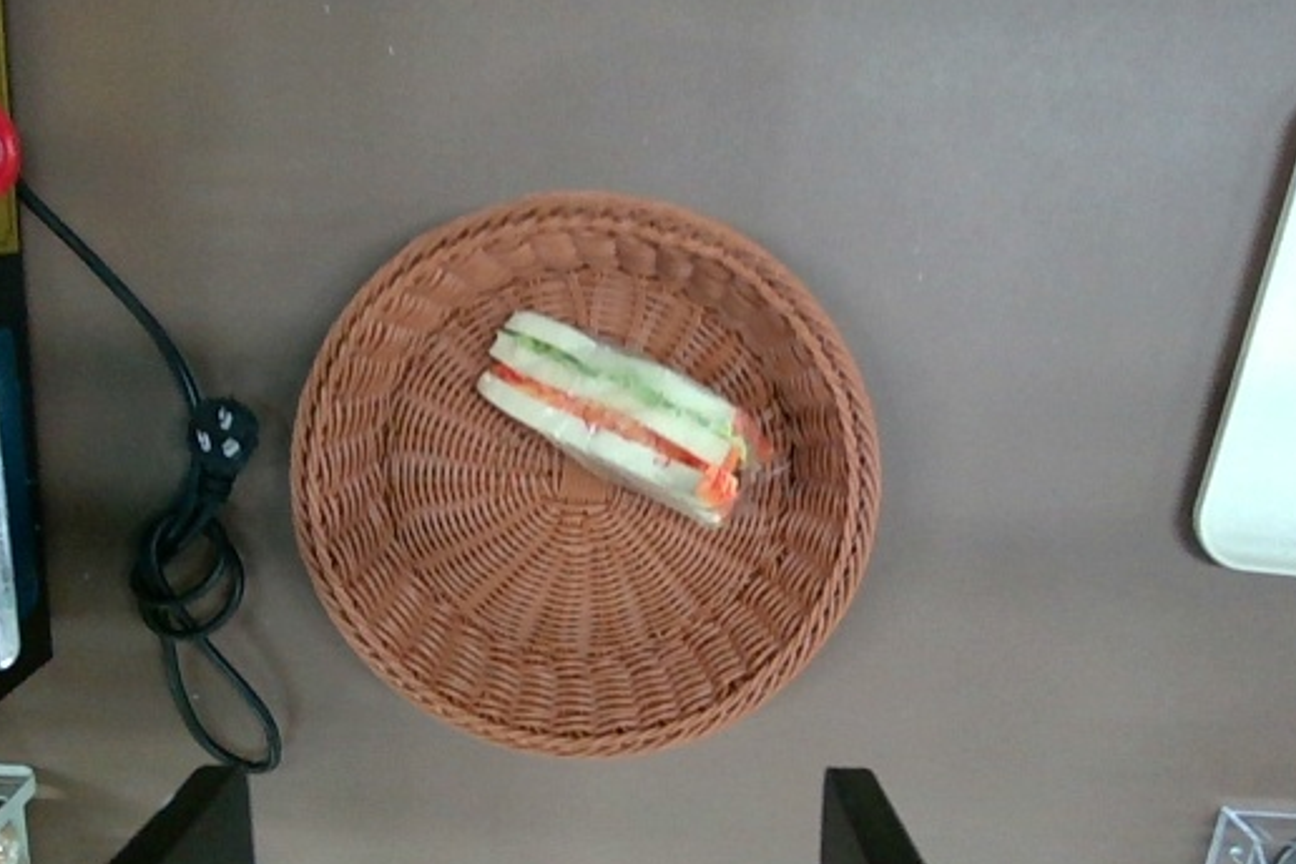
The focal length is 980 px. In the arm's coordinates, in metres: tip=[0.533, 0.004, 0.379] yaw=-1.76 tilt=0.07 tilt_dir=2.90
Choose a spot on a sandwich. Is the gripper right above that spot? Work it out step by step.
Sandwich: pixel (621, 415)
Spot straight below the gripper: (588, 435)
Error right in the image ≈ 0.014 m
Error up in the image ≈ 0.011 m
Image right, in the arm's axes = (cos(yaw), sin(yaw)) = (cos(-1.76), sin(-1.76)) = (-0.188, -0.982)
Image up, in the arm's axes = (-sin(yaw), cos(yaw)) = (0.982, -0.188)
Move = error right · image right + error up · image up = 0.014 · (-0.188, -0.982) + 0.011 · (0.982, -0.188) = (0.008, -0.016) m
New position = tip + move = (0.533, 0.004) + (0.008, -0.016) = (0.541, -0.012) m
Length of the move = √(0.008² + (-0.016)²) = 0.018 m
Lined up (within 0.02 m)? 0.018 < 0.02, so yes
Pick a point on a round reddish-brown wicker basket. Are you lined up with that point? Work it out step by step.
Round reddish-brown wicker basket: pixel (536, 636)
Spot straight below the gripper: (588, 435)
Error right in the image ≈ -0.034 m
Error up in the image ≈ -0.132 m
Image right, in the arm's axes = (cos(yaw), sin(yaw)) = (cos(-1.76), sin(-1.76)) = (-0.188, -0.982)
Image up, in the arm's axes = (-sin(yaw), cos(yaw)) = (0.982, -0.188)
Move = error right · image right + error up · image up = -0.034 · (-0.188, -0.982) + (-0.132) · (0.982, -0.188) = (-0.123, 0.058) m
New position = tip + move = (0.533, 0.004) + (-0.123, 0.058) = (0.410, 0.062) m
Length of the move = √((-0.123)² + 0.058²) = 0.136 m
Lined up (within 0.02 m)? 0.136 ≥ 0.02, so no
